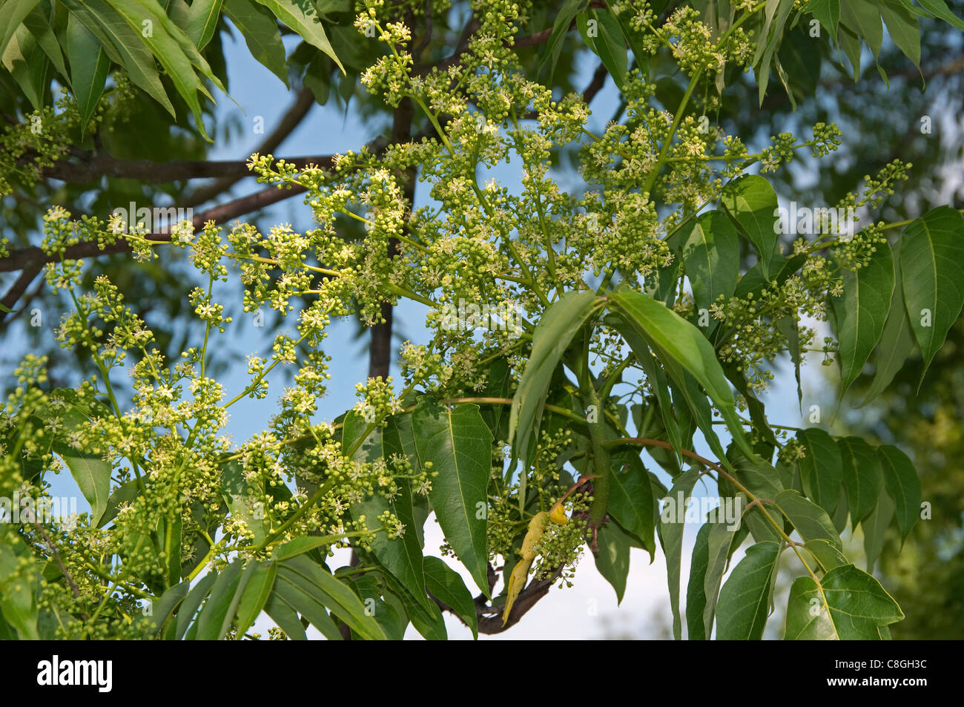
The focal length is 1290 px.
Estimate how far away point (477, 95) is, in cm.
75.7
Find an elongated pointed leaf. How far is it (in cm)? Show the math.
Position in the image: (458, 478)
Opposite edges: (444, 408), (483, 591)
Apparent size = √((483 − 444)² + (591 − 408)²) = 187 px
True size ≈ 10.2 cm
Distance = focal length × true size / apparent size = 1290 × 10.2 / 187 = 70.4 cm
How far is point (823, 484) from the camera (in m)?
0.88
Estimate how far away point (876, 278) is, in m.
0.80
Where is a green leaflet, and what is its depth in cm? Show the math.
Position in the image: (378, 504)
Opposite edges: (353, 410), (424, 601)
Apparent size = √((424 − 353)² + (601 − 410)²) = 204 px
True size ≈ 11.1 cm
Distance = focal length × true size / apparent size = 1290 × 11.1 / 204 = 70.2 cm
